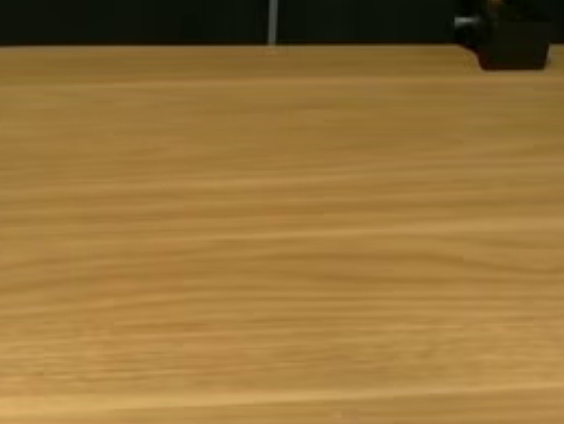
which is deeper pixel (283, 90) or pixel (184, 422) pixel (283, 90)
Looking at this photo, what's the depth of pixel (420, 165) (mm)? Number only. 478
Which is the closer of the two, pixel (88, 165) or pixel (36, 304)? pixel (36, 304)
